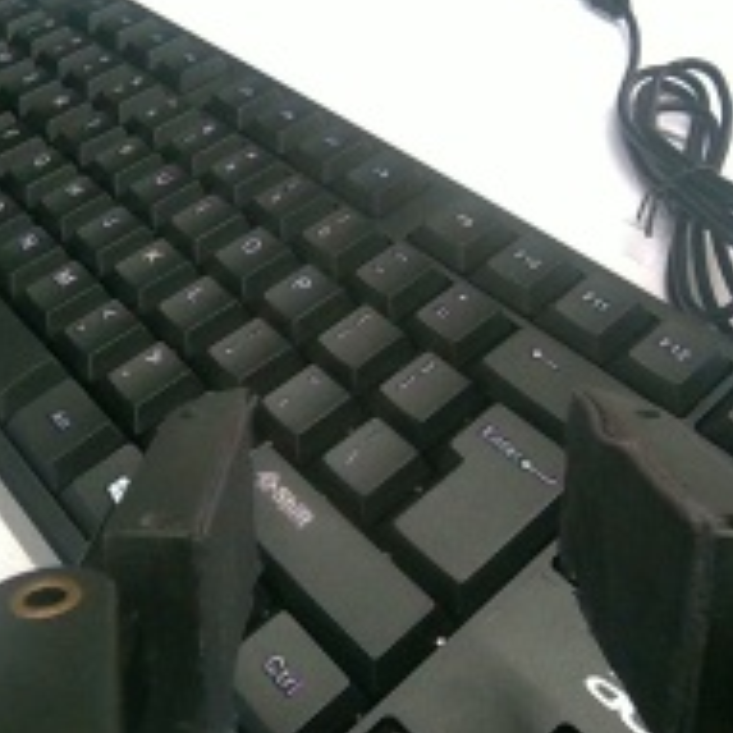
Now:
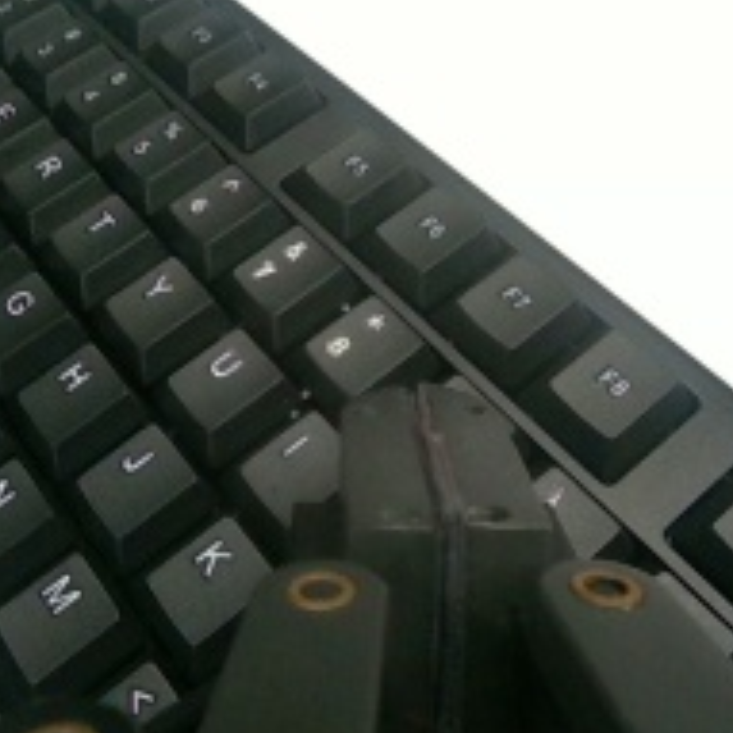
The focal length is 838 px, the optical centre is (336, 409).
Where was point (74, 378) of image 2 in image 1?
[75, 190]
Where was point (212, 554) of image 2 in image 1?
[154, 254]
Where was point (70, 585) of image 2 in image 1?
[72, 274]
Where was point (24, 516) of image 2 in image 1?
[45, 250]
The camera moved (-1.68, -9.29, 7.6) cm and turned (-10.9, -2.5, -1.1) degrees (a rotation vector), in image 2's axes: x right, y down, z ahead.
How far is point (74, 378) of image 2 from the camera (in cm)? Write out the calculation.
In image 1: (75, 190)
Lens distortion: small
With the camera's turn undone = (75, 190) rotated by (10.9, 2.5, 1.1) degrees = (104, 8)
Disparity in y = 8 - 378 = -370 px
Pixels from centre = 8 - 409 = -401 px
Depth = (focal length * move down - pixels from centre * move ahead) / disparity = (838 * (-9.29) - (-401) * 7.6) / (-370) = (-7785.02 - (-3047.6)) / (-370) = -4737.42 / (-370) = 12.8 cm
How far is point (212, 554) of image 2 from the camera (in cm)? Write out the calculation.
In image 1: (154, 254)
Lens distortion: small
With the camera's turn undone = (154, 254) rotated by (10.9, 2.5, 1.1) degrees = (188, 80)
Disparity in y = 80 - 554 = -474 px
Pixels from centre = 80 - 409 = -329 px
Depth = (focal length * move down - pixels from centre * move ahead) / disparity = (838 * (-9.29) - (-329) * 7.6) / (-474) = (-7785.02 - (-2500.4)) / (-474) = -5284.62 / (-474) = 11.1 cm
